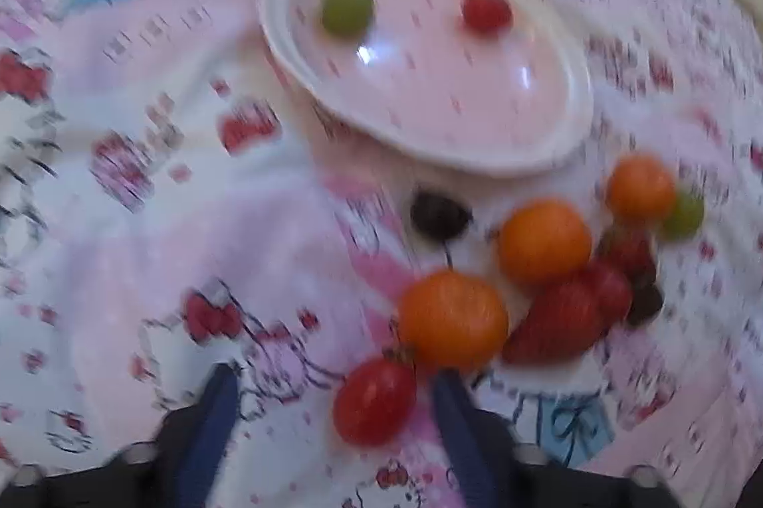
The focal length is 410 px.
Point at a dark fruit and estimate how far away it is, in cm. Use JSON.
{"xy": [440, 220], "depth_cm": 16.4}
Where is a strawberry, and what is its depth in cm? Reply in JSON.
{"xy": [562, 325], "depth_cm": 14.3}
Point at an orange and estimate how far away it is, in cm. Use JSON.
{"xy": [451, 315], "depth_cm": 14.1}
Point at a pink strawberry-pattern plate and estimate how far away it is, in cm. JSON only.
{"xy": [506, 103], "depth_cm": 20.8}
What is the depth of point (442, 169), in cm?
18.5
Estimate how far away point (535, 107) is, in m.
0.206
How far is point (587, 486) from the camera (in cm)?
6.2
